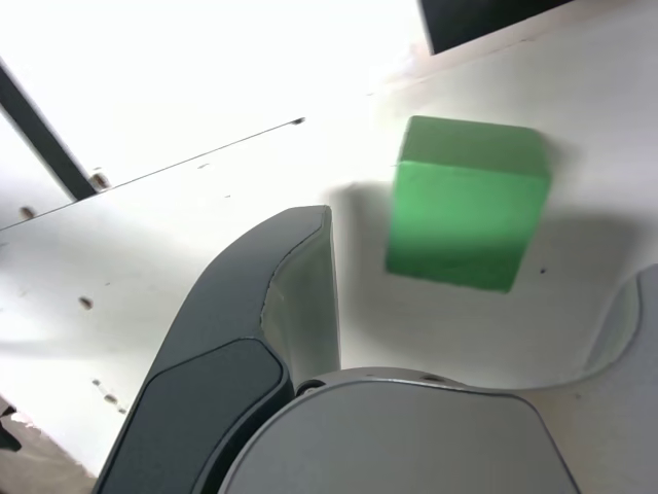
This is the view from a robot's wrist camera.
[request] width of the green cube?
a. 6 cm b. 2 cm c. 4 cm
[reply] c
